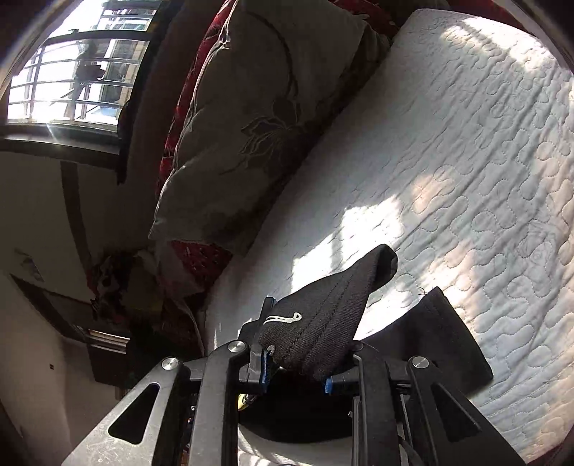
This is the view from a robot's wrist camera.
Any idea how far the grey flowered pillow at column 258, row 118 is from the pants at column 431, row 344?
38.4 centimeters
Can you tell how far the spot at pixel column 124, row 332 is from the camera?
99.5 centimeters
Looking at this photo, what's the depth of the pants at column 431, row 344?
14.3 centimeters
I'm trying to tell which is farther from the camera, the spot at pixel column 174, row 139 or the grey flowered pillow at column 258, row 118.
the spot at pixel column 174, row 139
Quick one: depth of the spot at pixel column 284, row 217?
42.4 centimeters
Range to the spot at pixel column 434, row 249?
17.2 centimeters
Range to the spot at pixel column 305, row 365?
7.8 centimeters
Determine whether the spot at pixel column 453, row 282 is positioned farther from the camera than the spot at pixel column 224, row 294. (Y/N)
N
